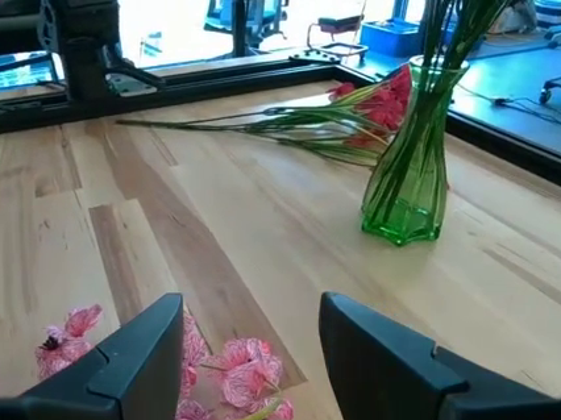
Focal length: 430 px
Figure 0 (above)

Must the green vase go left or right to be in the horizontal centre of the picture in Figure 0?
left

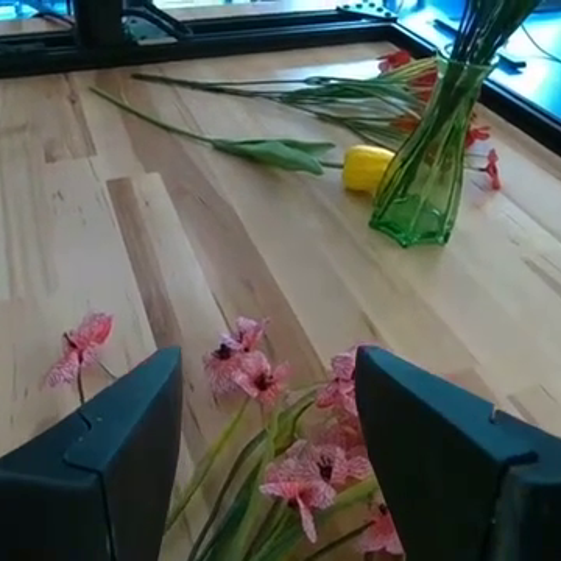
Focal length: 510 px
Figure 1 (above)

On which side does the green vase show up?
right

